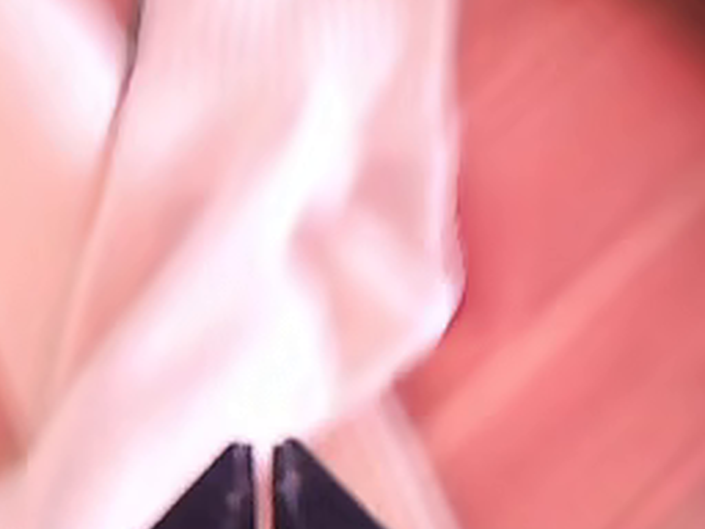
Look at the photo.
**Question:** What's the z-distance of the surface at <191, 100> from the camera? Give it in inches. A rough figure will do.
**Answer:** ~9 inches

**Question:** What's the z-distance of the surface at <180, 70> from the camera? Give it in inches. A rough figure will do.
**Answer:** ~9 inches

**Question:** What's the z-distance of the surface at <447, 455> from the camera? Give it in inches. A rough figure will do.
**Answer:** ~10 inches

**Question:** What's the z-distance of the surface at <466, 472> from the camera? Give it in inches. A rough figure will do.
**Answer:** ~10 inches

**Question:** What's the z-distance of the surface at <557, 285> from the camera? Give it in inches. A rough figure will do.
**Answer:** ~10 inches

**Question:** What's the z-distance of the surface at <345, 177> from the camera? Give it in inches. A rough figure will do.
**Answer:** ~9 inches

